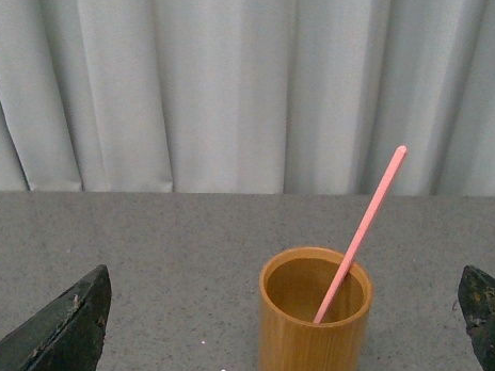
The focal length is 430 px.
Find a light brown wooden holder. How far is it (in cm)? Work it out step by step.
Location: (315, 351)
Opposite edges: (260, 338), (363, 339)
Size in pixels = sqrt((363 - 260)^2 + (339 - 338)^2) = 103 px
True size: about 7.5 cm
Distance = focal length * true size / size in pixels = 430 * 7.5 / 103 = 31.3 cm
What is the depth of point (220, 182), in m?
0.663
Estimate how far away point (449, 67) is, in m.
0.566
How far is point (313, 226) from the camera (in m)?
0.587
